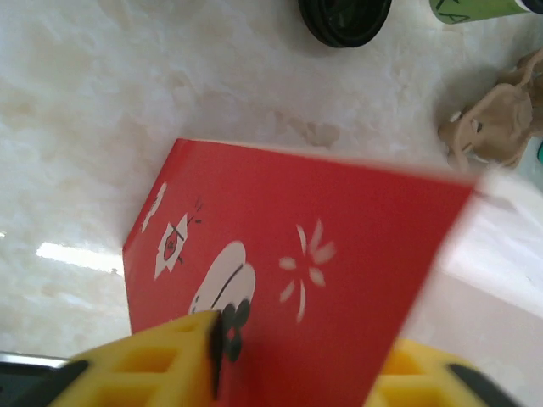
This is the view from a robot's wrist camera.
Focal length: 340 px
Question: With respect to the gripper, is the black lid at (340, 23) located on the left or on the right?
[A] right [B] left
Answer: A

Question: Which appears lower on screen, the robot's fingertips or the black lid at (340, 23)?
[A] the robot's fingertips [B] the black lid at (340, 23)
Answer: A

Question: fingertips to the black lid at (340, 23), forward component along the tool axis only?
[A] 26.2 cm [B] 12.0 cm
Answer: A

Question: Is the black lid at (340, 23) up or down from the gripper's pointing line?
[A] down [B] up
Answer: B

